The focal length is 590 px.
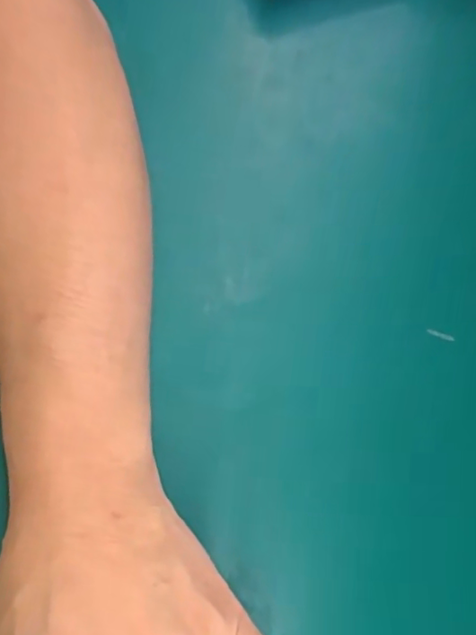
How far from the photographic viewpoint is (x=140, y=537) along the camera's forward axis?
0.673 feet

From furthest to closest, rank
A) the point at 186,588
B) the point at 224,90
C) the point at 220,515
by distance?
the point at 224,90, the point at 220,515, the point at 186,588

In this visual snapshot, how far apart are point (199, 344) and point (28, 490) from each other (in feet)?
0.38

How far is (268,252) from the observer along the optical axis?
32.0 cm

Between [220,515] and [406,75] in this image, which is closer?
[220,515]

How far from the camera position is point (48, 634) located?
0.18 m

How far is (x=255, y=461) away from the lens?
28.2 centimetres

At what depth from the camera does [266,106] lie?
0.36 meters

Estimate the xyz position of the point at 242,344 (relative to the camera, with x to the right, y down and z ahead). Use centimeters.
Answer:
(0.2, 1.5, 29.6)

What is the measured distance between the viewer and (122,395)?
22.5 centimetres

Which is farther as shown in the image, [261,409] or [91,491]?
[261,409]

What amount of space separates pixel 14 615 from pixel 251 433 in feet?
0.45

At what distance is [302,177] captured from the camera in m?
0.34

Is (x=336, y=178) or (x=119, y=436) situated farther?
(x=336, y=178)

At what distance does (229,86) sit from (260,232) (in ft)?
0.35

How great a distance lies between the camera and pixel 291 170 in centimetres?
33.9

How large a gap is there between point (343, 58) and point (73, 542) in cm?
30.3

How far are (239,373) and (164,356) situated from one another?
3.8 centimetres

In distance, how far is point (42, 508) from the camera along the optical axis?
0.652 feet

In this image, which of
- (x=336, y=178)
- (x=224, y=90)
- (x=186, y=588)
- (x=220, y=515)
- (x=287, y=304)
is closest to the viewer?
(x=186, y=588)

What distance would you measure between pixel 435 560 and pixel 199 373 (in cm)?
14.5

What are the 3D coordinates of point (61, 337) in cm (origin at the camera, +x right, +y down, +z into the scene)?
(-6.7, 0.8, 22.0)

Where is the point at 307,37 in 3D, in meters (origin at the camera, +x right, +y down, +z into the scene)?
(0.038, -0.159, 0.371)
